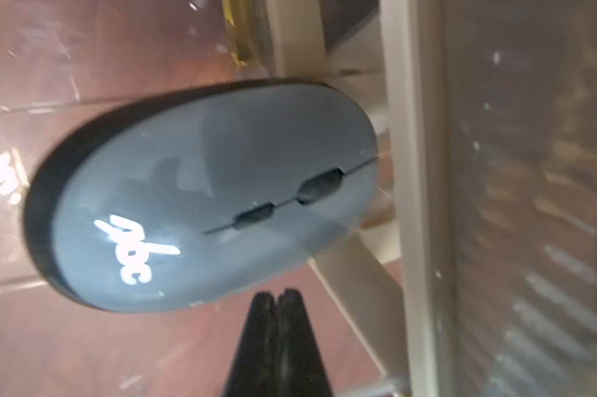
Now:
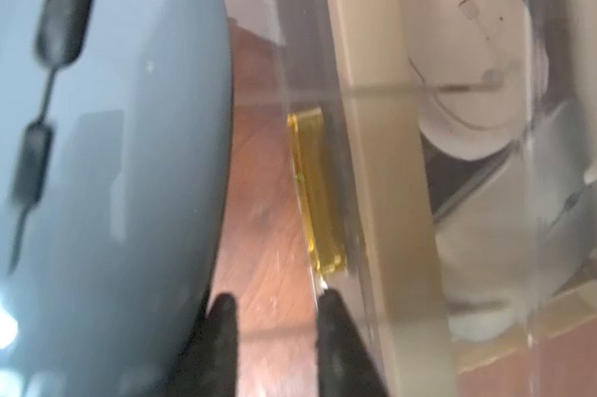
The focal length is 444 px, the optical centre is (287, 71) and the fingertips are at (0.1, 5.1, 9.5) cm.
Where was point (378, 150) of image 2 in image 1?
out of view
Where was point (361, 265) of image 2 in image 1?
[268, 55]
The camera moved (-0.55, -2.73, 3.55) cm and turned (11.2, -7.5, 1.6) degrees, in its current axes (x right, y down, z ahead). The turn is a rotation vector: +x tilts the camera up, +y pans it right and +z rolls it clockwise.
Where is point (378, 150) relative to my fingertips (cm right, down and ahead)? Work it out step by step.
Match in image 1: out of view, so can't triangulate
Depth by eye ≈ 11.3 cm
Right of the camera = (x - centre x) × depth / focal length = (378 - 287) × 11.3 / 444 = 2.3 cm
Down from the camera = (y - centre y) × depth / focal length = (150 - 71) × 11.3 / 444 = 2.0 cm
From the fingertips = (right, down, depth) - fingertips = (2.3, 2.0, 11.3) - (0.1, 5.1, 9.5) = (2.2, -3.1, 1.8) cm
Between the fingers? no
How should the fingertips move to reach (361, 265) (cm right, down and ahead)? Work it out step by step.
Match in image 1: (268, 55)
Lens distortion: small, but non-square pixels can throw off triangulation
Depth by eye ≈ 12.0 cm
Right of the camera ≈ 2.0 cm
Down from the camera ≈ 4.9 cm
From the fingertips = (right, down, depth) - fingertips = (2.0, 4.9, 12.0) - (0.1, 5.1, 9.5) = (1.9, -0.2, 2.5) cm
Between the fingers? no
